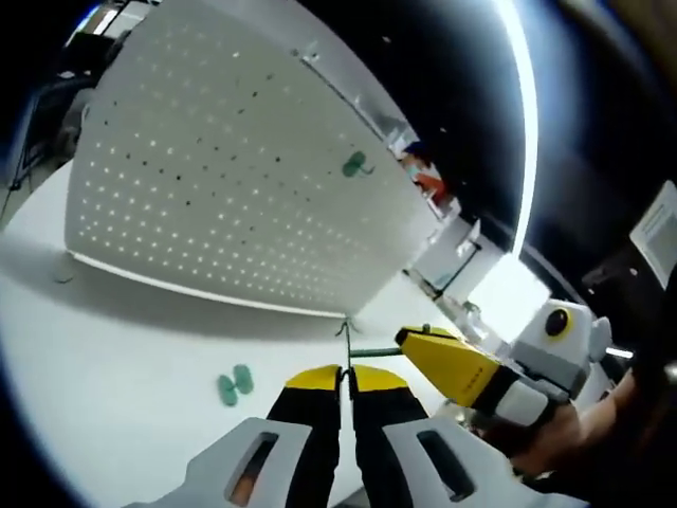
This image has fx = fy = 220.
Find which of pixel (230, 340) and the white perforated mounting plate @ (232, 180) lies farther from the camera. pixel (230, 340)
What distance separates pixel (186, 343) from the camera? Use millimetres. 242 millimetres
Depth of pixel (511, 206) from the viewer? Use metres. 3.165 metres
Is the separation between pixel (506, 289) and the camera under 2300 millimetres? no
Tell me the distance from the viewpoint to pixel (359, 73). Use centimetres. 218.0 centimetres
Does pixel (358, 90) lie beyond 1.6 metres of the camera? yes
